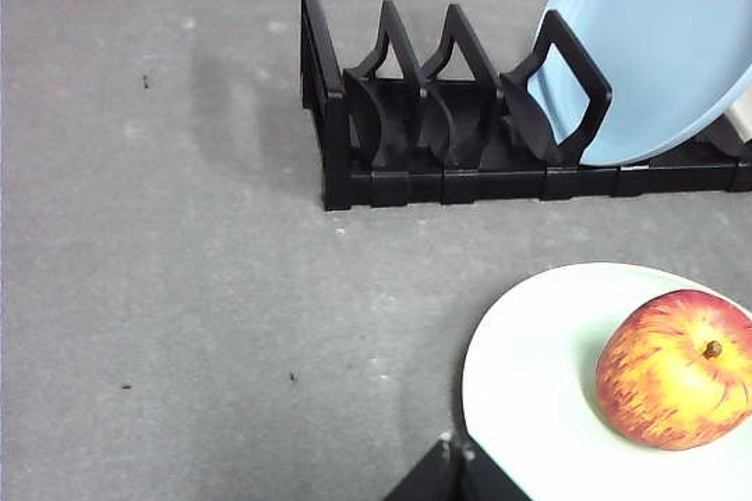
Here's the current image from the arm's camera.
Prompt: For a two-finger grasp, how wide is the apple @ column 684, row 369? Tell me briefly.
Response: 80mm or so.

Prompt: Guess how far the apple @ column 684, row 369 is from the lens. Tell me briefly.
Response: It's 282mm away.

